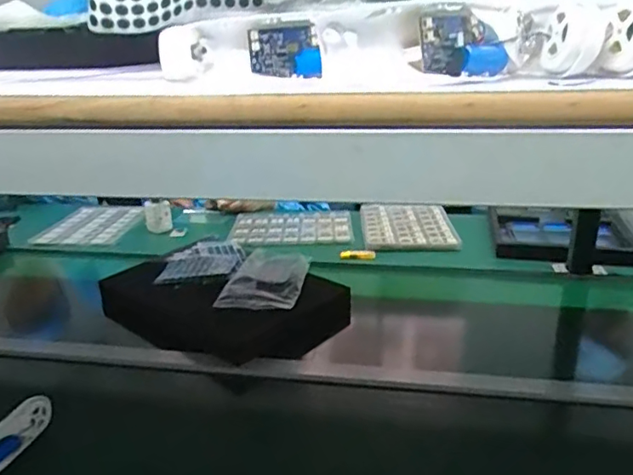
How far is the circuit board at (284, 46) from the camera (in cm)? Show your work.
Opposite edges: (248, 49), (320, 49)
Actual span ≈ 5.6 cm
Span in pixels = 320 - 248 = 72 px
Focal length ≈ 550 px
Depth = focal length × actual span / span in pixels = 550 × 5.6 / 72 = 42.8 cm
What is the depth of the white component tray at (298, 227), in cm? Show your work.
Opposite edges: (230, 230), (352, 227)
Actual span ≈ 33.2 cm
Span in pixels = √((352 - 230)² + (230 - 227)²) = 122 px
Depth = focal length × actual span / span in pixels = 550 × 33.2 / 122 = 149.7 cm
